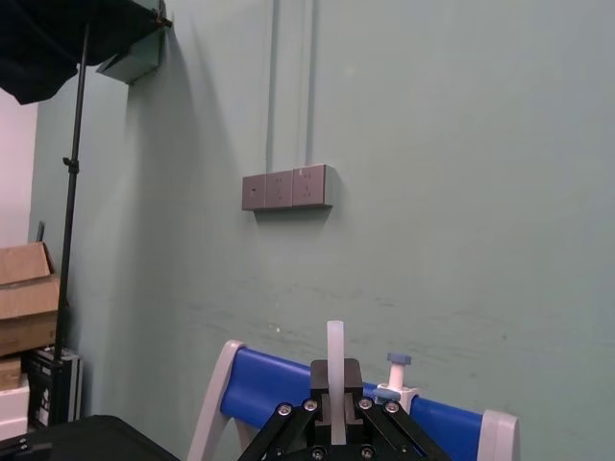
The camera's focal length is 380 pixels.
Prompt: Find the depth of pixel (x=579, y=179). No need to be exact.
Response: Close to 22 in.

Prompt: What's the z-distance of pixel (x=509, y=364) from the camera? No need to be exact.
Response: 23 in from the camera.

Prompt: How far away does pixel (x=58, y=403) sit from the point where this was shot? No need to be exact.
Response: 51 in.

